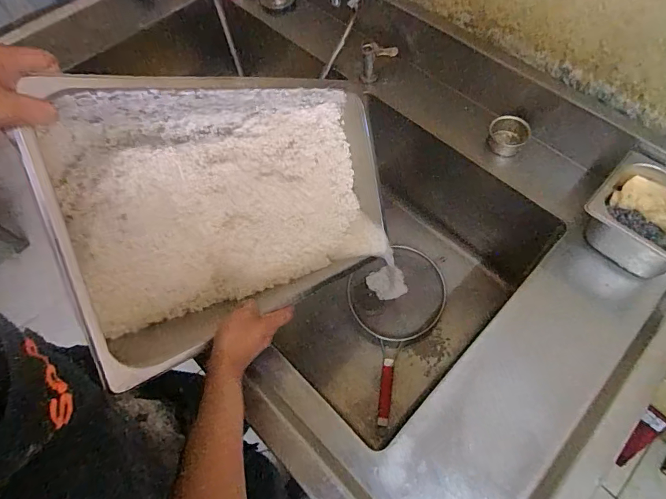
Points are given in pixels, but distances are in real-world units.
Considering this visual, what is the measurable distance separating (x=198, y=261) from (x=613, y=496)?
1381 mm

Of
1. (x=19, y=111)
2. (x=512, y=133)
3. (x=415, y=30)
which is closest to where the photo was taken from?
(x=19, y=111)

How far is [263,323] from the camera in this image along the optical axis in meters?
0.557

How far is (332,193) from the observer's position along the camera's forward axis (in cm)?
77.4

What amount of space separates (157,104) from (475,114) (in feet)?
1.907

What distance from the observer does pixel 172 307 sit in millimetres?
596

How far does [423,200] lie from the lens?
1047mm

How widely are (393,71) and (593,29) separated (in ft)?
1.275

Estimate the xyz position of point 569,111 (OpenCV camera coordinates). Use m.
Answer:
(0.433, -0.253, 0.716)

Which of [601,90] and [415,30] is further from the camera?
[415,30]

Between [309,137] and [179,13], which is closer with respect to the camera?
[309,137]

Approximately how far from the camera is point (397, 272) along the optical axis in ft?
3.252

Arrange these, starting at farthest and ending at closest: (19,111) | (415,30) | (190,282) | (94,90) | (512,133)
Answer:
(415,30), (512,133), (190,282), (94,90), (19,111)

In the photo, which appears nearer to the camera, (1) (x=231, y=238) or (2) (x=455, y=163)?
(1) (x=231, y=238)

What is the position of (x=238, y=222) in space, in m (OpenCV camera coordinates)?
(-0.145, -0.043, 0.659)

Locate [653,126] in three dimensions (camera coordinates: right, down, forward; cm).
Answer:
(52.3, -20.1, 62.8)

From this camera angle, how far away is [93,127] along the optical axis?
1.814 feet

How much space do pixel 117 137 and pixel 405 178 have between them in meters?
0.671

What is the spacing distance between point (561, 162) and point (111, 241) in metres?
0.744

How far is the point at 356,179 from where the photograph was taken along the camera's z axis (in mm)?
814

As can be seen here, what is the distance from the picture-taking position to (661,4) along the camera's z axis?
52.6cm

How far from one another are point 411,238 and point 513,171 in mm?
315

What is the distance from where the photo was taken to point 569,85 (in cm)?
69.8
